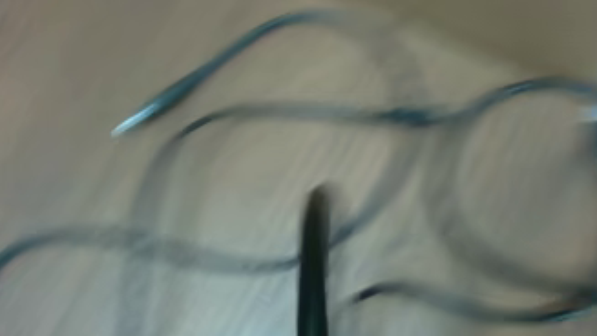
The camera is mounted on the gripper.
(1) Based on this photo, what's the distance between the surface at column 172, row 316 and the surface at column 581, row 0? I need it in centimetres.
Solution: My estimate is 25.2 centimetres.
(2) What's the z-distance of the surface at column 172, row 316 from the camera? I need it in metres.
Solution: Maybe 0.322 metres.
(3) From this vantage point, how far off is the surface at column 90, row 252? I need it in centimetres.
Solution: I'd estimate 34.2 centimetres.
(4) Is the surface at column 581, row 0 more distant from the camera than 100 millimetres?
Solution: Yes
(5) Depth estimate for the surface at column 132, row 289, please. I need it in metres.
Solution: About 0.331 metres from the camera.
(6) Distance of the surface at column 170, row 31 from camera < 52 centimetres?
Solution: Yes
